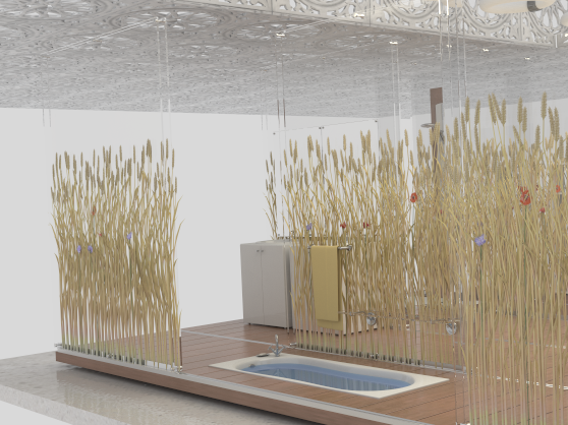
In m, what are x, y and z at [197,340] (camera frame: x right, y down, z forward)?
(-0.77, 1.15, 8.07)

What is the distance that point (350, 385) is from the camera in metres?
6.16

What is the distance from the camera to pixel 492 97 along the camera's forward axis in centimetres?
448

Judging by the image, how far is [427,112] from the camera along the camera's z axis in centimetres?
634

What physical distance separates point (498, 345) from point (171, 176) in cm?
294

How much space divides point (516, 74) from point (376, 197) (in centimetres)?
244

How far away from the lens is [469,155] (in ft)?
15.1

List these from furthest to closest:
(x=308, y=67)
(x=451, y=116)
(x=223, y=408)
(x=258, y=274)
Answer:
(x=258, y=274) > (x=308, y=67) > (x=223, y=408) > (x=451, y=116)

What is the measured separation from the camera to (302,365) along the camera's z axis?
6939 mm

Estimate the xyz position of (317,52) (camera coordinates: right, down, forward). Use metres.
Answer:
(0.26, -1.25, 7.09)

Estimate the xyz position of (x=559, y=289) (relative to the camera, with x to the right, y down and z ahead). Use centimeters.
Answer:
(127, 36, 427)

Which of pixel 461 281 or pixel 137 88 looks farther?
pixel 137 88

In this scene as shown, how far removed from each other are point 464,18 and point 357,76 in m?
2.24

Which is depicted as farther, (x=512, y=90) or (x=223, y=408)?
(x=223, y=408)

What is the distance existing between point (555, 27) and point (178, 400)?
3698 mm

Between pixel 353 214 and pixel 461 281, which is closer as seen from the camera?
pixel 461 281

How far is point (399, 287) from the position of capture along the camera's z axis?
659 centimetres

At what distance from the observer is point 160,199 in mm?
6585

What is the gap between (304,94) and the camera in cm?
721

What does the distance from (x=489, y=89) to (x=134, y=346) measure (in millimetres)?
3642

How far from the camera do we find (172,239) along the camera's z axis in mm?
6614

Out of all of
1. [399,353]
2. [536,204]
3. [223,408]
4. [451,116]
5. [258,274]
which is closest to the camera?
[536,204]

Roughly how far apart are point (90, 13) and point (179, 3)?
765mm
